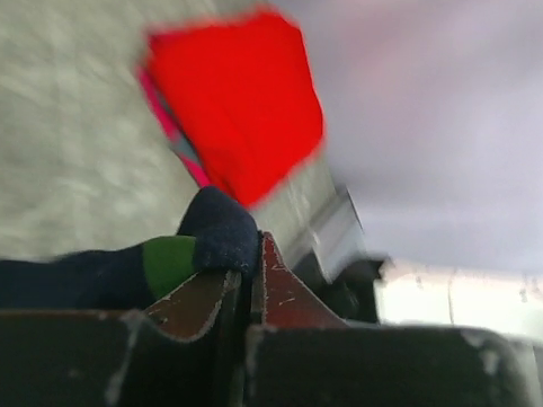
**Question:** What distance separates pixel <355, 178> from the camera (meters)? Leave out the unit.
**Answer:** 0.812

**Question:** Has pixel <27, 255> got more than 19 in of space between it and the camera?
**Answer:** no

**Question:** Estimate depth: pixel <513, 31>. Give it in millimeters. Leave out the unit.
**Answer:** 599

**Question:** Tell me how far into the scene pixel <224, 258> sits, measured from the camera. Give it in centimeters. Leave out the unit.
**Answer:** 11.3

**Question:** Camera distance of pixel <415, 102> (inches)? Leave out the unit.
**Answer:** 27.6

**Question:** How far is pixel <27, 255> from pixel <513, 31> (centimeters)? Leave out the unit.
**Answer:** 65.0

